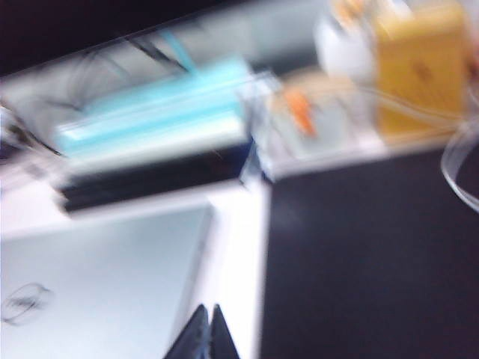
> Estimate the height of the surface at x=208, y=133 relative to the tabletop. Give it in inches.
About 2.4 inches.
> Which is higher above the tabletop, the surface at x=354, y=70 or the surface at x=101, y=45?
The surface at x=101, y=45.
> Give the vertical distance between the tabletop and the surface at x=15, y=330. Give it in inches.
About 0.7 inches.
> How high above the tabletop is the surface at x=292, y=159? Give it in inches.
About 0.0 inches.
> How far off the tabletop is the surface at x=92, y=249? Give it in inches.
About 0.7 inches.
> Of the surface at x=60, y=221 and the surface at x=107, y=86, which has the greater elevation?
The surface at x=107, y=86.
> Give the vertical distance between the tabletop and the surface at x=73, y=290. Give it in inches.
About 0.7 inches.
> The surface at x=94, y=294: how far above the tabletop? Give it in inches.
About 0.7 inches.
